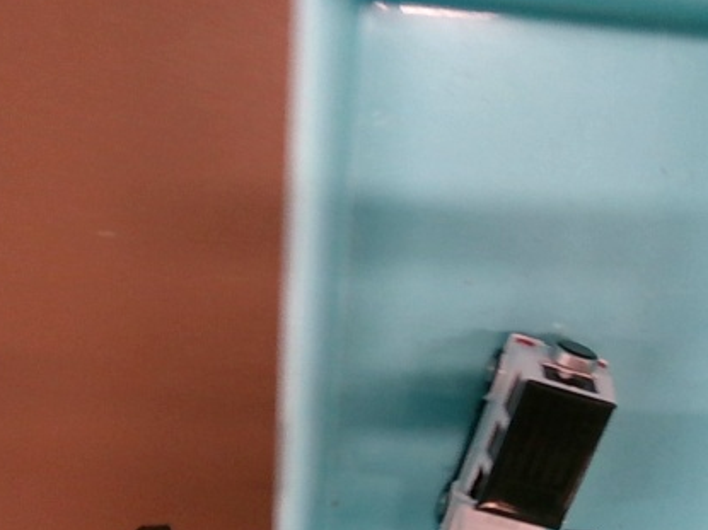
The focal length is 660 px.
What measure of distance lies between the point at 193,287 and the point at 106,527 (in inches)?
6.02

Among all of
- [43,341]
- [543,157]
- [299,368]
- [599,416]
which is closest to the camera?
[299,368]

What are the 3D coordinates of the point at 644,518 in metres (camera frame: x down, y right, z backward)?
(0.140, 0.160, -0.342)

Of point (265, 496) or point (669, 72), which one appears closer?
point (669, 72)

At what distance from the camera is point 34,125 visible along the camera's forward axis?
32.3cm

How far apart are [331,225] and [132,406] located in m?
0.15

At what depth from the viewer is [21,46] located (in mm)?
315

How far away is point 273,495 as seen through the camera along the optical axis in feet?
1.18

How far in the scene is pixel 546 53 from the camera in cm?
29.4

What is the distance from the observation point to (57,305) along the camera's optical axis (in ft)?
1.13

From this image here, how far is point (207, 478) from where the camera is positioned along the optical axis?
0.36 metres

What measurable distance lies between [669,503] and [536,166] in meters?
0.20

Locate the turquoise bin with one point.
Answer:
(316, 408)

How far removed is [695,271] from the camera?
1.014 feet

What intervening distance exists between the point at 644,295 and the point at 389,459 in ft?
0.51

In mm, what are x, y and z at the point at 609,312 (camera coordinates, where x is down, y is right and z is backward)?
(24, 128, -318)

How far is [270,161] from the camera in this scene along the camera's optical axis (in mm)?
317

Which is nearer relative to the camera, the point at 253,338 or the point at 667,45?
the point at 667,45
